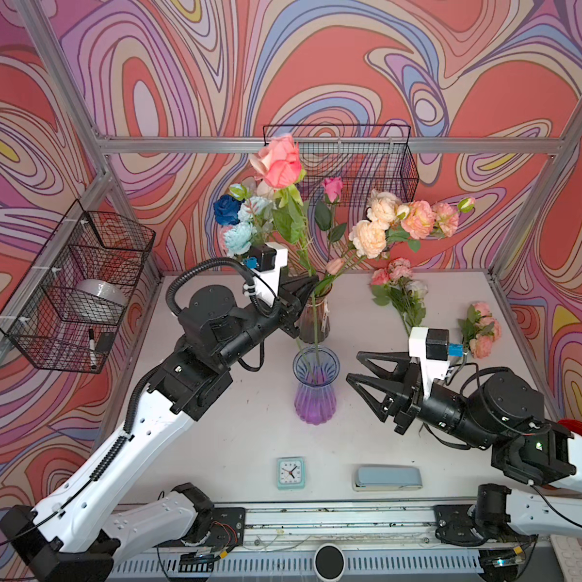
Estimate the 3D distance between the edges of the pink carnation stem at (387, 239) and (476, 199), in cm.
18.7
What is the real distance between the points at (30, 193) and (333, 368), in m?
0.71
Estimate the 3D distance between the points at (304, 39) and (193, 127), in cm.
34.0
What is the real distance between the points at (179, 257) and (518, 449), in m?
1.12
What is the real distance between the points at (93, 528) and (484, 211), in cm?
120.1
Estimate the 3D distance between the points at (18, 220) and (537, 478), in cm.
95.5
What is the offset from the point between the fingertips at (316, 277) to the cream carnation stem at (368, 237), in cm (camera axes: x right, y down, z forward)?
10.6, -8.9, 12.3
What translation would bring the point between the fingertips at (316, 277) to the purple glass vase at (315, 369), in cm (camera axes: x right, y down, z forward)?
0.2, 19.3, 22.5
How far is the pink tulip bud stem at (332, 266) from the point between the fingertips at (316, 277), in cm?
24.7
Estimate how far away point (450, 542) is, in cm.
70.8
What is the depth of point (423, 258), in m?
1.26
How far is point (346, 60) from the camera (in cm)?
81.8
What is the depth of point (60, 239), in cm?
76.4
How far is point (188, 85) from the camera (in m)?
0.84
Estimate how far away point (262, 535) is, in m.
0.74
